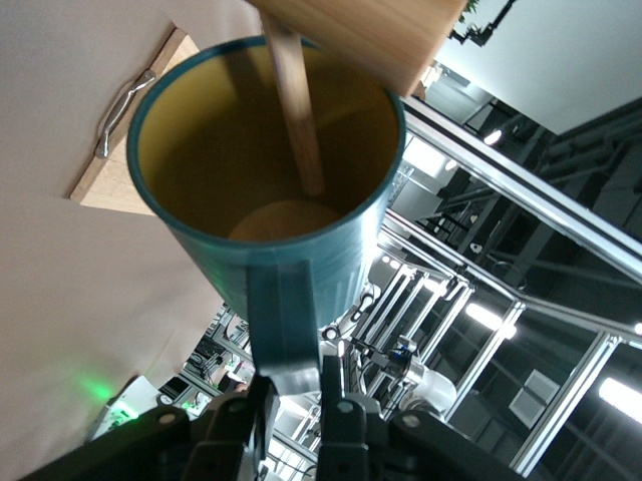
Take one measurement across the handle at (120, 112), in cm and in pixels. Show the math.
Real size ≈ 11.5 cm
Edges: (95, 153), (148, 69)
Size in the image = sqrt((148 - 95)^2 + (153 - 69)^2) = 99 px
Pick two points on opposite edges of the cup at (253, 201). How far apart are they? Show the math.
Real size ≈ 7.7 cm
Edges: (127, 146), (372, 253)
Size in the image = sqrt((372 - 127)^2 + (253 - 146)^2) = 267 px
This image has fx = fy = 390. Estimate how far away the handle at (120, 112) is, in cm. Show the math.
Depth = focal length * real size / size in the image = 390 * 11.5 / 99 = 45.3 cm
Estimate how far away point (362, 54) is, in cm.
8.9
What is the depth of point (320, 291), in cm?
11.6
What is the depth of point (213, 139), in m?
0.141
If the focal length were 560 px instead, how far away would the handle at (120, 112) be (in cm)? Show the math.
Depth = focal length * real size / size in the image = 560 * 11.5 / 99 = 65.1 cm
